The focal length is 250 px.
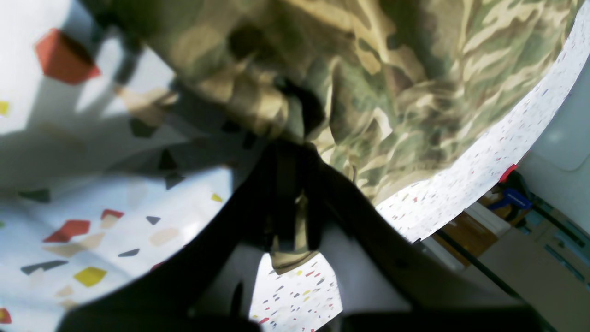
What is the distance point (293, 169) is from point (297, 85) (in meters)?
0.032

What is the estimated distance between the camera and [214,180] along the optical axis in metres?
0.127

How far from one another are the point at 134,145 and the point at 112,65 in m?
0.030

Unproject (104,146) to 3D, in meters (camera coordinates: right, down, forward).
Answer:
(-0.066, -0.007, 0.087)

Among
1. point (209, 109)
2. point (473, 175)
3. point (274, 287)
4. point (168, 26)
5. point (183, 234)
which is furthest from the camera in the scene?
point (473, 175)

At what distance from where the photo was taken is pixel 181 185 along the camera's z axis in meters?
0.117

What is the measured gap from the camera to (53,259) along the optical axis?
104 millimetres

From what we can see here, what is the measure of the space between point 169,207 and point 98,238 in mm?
30

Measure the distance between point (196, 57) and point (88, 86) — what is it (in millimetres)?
33

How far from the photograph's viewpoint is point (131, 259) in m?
0.127

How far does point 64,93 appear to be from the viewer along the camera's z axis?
0.071 m

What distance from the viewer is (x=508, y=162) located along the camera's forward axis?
21.74 inches

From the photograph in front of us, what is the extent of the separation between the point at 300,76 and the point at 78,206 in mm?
97

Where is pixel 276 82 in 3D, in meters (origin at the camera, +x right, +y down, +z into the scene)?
(-0.007, -0.030, 0.092)

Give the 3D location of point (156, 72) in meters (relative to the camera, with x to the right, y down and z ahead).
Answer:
(-0.045, -0.030, 0.081)

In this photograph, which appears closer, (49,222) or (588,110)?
(49,222)

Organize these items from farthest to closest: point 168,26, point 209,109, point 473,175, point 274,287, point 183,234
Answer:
1. point 473,175
2. point 274,287
3. point 183,234
4. point 209,109
5. point 168,26

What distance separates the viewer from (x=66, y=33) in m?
0.064

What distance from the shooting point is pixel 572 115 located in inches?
20.00

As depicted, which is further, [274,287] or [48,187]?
[274,287]

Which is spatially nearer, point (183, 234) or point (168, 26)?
point (168, 26)

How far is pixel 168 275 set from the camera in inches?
2.10

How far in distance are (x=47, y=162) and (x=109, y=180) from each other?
0.063ft
